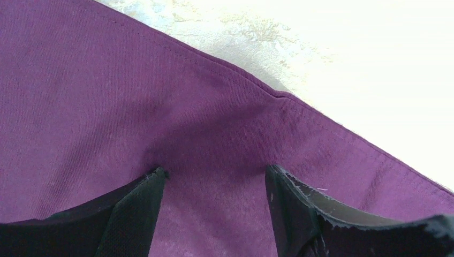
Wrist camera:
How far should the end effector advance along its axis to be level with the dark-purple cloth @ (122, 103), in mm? 23 mm.
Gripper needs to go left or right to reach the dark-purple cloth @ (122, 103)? Left.
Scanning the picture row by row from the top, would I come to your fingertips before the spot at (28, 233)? Yes.
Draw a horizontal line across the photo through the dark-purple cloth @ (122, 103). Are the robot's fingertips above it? No.
